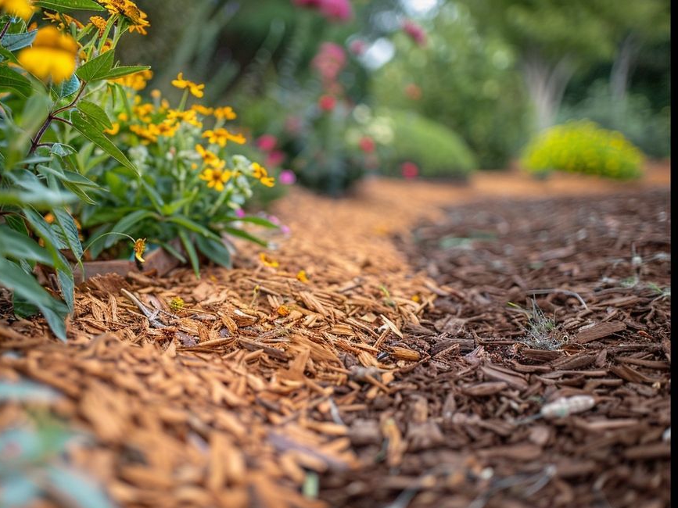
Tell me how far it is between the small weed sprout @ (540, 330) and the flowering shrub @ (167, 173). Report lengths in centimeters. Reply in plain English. The 3D distance between the small weed sprout @ (540, 330) and the flowering shrub @ (167, 173) comes to 66.8 centimetres.
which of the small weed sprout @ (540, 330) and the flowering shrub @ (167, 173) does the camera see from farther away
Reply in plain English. Of the pair the small weed sprout @ (540, 330) and the flowering shrub @ (167, 173), the one farther out is the flowering shrub.
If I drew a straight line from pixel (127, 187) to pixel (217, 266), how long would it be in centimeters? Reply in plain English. The distance separating pixel (127, 187) and pixel (217, 266) is roughly 20.8 centimetres.
